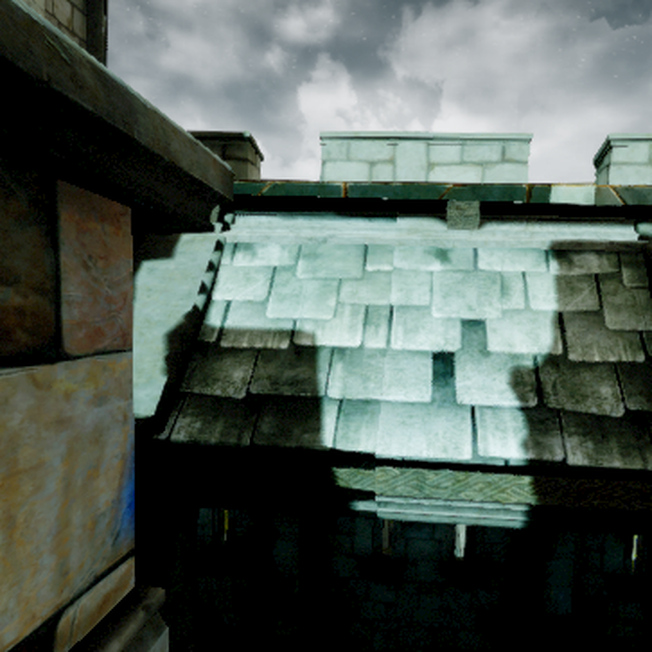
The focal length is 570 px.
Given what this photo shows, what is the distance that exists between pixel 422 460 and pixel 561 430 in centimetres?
79

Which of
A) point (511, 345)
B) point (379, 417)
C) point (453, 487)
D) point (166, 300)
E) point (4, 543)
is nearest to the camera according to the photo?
point (4, 543)

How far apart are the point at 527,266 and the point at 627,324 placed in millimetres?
757

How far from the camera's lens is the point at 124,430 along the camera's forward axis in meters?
2.18

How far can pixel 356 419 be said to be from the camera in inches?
129

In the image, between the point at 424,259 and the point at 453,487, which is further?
the point at 424,259

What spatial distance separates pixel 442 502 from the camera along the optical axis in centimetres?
316

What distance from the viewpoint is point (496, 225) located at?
4222mm

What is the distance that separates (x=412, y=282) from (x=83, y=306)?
2450 mm

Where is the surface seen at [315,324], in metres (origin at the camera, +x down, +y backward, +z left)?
(0.00, -3.83, 0.06)

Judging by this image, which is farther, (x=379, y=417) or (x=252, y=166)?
(x=252, y=166)

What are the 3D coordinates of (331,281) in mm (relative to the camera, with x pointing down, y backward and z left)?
(-298, -4050, -52)

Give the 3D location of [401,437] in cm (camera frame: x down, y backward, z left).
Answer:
(63, -315, -43)

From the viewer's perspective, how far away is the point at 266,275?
4.13 meters

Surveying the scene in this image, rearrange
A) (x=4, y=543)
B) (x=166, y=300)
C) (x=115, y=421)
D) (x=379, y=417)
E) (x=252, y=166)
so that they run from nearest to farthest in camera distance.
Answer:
(x=4, y=543) < (x=115, y=421) < (x=379, y=417) < (x=166, y=300) < (x=252, y=166)

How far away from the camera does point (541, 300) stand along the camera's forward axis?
372 centimetres

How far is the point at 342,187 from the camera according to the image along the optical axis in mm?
4296

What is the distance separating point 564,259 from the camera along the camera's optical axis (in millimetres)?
3893

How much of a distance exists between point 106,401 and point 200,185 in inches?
39.8

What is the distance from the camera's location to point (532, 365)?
135 inches

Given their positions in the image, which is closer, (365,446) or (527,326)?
(365,446)

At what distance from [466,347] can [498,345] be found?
0.66 ft

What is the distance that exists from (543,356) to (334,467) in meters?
1.46
